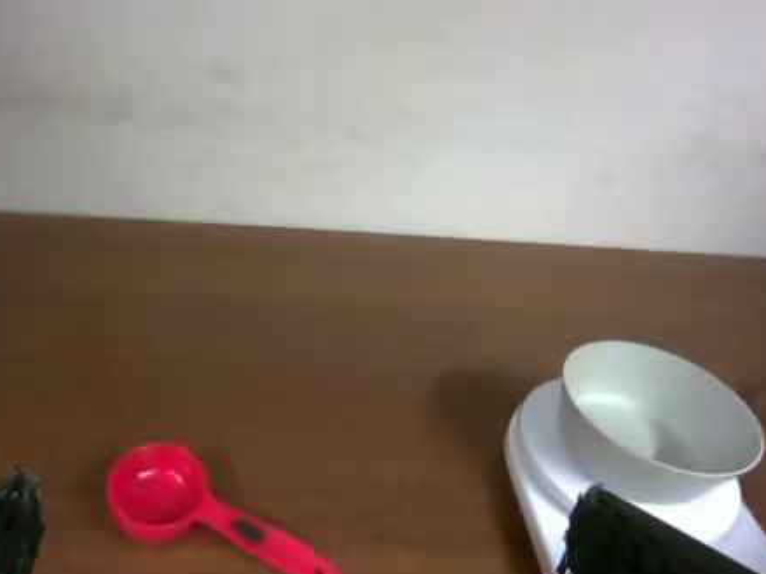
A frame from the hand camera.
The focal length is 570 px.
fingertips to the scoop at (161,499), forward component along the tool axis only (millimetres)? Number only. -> 201
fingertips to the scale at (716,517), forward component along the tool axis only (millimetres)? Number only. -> 191
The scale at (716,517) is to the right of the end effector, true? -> Yep
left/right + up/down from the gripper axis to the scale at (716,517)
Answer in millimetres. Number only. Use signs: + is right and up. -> 253, -197
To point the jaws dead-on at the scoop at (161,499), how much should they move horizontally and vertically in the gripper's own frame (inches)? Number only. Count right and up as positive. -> -4, -8
